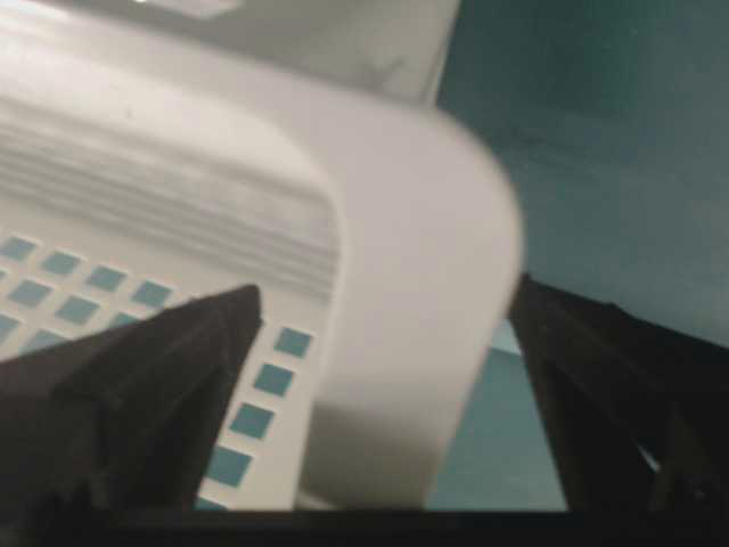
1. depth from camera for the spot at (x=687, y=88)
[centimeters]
Depth: 17.8 cm.
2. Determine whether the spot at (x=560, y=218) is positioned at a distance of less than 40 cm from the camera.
Yes.
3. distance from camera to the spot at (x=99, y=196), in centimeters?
Around 23.9 cm.
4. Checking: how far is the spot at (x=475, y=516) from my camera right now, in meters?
0.078 m.
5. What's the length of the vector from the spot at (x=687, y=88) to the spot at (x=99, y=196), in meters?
Estimated: 0.175 m.
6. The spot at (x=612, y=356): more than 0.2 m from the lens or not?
No.
